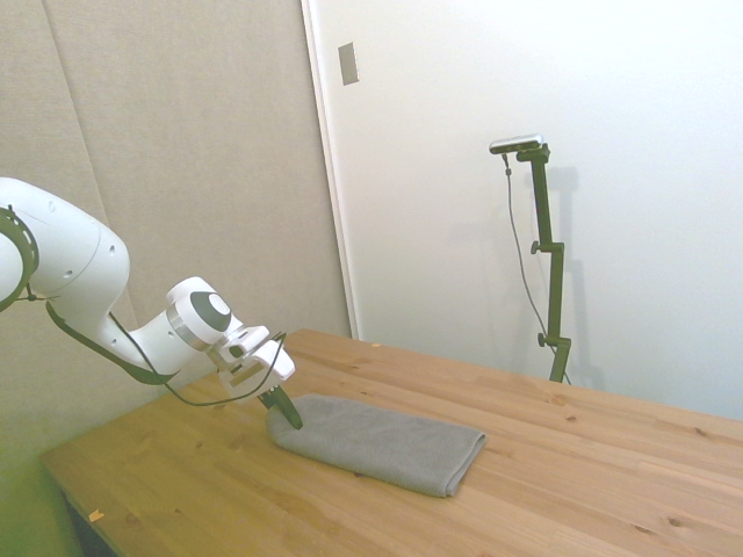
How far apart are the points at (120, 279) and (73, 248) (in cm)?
7.4
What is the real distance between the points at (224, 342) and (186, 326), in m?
0.109
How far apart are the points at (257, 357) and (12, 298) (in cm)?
42.9
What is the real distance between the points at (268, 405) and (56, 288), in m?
0.457
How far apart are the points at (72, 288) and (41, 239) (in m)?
0.074
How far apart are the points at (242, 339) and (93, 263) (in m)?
0.323
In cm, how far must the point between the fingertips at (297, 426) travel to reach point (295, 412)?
3.2
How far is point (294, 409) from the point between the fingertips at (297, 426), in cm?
3.8
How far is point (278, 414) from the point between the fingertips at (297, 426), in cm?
4.5
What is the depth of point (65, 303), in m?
0.565
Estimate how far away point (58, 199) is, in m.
0.528
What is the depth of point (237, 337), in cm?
84.6
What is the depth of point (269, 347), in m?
0.821
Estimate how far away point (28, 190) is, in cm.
49.2
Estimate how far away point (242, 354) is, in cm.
81.4
